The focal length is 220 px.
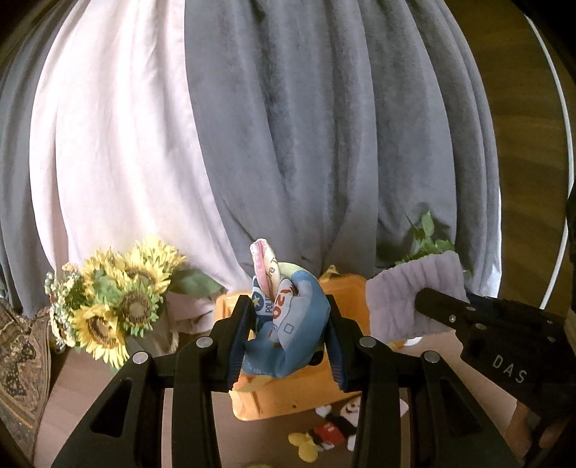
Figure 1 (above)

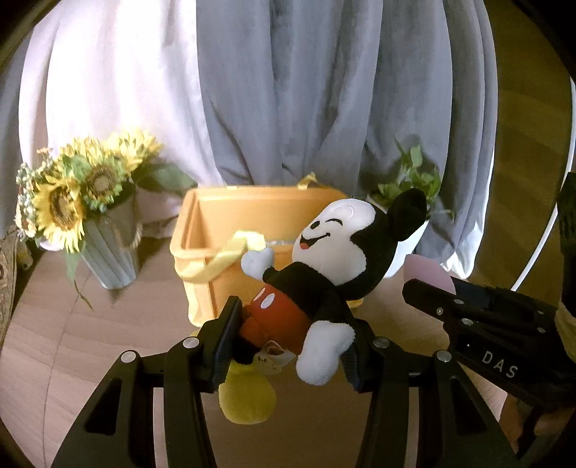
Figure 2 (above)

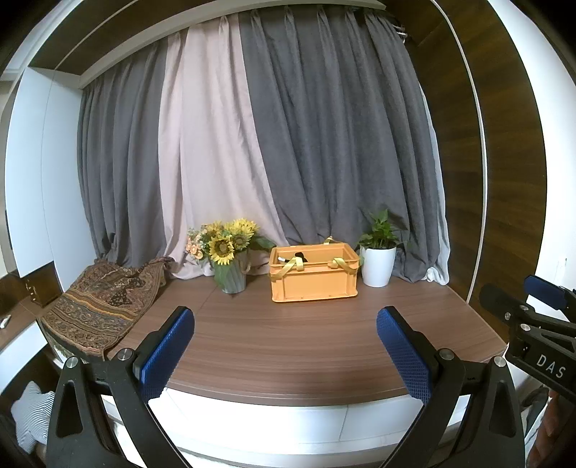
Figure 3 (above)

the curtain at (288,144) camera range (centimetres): 76.0
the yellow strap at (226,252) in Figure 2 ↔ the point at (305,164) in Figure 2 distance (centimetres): 30.6
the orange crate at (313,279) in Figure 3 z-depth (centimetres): 70.5
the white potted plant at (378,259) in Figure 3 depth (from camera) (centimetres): 72.4
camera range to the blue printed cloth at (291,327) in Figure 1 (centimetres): 8.6
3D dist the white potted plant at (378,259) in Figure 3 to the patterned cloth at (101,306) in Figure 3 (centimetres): 108.7
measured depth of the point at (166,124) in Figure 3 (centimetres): 75.4
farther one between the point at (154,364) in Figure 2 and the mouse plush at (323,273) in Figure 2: mouse plush at (323,273) in Figure 2
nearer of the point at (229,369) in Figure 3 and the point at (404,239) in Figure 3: point at (229,369) in Figure 3
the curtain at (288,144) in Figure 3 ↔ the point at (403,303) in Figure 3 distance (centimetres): 69.1
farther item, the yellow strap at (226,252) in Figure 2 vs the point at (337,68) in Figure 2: point at (337,68) in Figure 2
